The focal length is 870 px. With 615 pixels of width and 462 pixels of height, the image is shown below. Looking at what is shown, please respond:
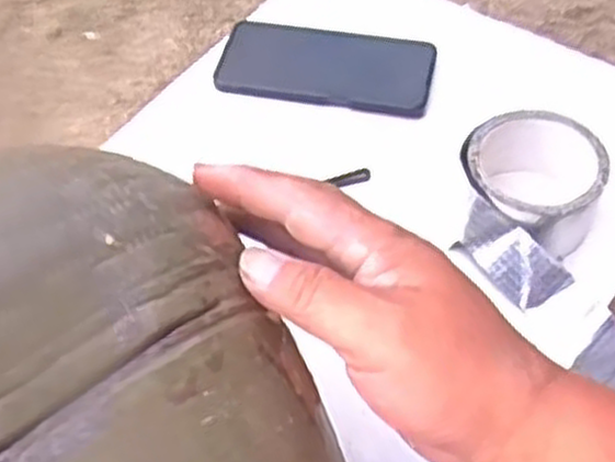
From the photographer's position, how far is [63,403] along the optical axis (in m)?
0.266

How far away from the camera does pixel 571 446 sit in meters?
0.292

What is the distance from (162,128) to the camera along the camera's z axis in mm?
655

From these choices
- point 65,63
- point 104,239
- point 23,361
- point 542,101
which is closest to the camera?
point 23,361

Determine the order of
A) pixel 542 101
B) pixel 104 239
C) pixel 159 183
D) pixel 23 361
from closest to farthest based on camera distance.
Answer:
pixel 23 361 < pixel 104 239 < pixel 159 183 < pixel 542 101

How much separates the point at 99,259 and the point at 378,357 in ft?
0.328

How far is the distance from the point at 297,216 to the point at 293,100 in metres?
0.353

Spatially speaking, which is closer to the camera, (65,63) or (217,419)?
(217,419)

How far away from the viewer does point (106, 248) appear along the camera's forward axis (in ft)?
0.957

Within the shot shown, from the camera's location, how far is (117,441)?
267mm

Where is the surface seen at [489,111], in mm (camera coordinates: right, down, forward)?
(136, -89, 654)

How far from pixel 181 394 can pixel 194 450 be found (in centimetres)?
1.9

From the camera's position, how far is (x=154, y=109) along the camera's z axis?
66.9 cm

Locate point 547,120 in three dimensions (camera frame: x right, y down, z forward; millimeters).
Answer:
(161, -74, 589)

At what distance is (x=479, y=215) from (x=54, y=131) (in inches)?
30.92

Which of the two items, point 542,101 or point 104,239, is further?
point 542,101

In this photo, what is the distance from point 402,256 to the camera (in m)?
0.320

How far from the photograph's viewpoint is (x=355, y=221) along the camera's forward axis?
0.328 m

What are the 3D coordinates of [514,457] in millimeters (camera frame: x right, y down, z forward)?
(73, 80, 302)

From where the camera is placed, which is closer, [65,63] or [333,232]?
[333,232]

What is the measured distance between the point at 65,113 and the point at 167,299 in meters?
0.976

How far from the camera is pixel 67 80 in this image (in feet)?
4.113

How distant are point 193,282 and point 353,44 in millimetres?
440
